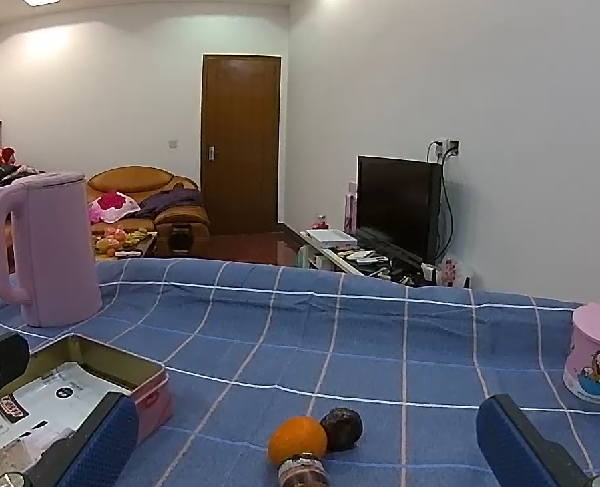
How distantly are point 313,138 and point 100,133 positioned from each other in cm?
231.7

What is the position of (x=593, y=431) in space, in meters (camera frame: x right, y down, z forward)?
(0.292, 0.179, 0.297)

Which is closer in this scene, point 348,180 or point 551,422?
point 551,422

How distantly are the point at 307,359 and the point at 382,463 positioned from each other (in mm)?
184

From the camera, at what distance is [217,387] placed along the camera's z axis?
396 millimetres

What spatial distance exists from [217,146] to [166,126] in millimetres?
627

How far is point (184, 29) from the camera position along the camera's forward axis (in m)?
4.051

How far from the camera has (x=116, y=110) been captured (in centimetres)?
399.8

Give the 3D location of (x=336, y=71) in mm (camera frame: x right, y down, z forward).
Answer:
(284, -1365, 3039)

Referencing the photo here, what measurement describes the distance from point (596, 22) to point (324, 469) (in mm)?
1397

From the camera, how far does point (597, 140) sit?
977 millimetres

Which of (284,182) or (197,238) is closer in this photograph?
(197,238)

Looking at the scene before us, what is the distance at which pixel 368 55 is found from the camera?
249.1 cm

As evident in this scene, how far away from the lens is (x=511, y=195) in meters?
1.394

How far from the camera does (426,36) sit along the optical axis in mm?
1829

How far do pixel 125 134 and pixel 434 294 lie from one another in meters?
4.307

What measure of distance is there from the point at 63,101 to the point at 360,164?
347.1cm

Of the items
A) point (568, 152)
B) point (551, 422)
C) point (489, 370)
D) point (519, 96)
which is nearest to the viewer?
point (551, 422)

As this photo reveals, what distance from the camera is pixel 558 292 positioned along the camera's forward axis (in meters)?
1.166

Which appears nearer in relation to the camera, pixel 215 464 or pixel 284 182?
pixel 215 464

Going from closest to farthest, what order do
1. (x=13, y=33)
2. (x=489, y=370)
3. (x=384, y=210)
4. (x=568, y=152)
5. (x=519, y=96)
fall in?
(x=489, y=370)
(x=568, y=152)
(x=519, y=96)
(x=384, y=210)
(x=13, y=33)

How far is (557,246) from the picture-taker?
3.843 ft

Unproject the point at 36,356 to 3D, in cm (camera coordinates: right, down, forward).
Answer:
(-27.6, 11.1, 35.1)
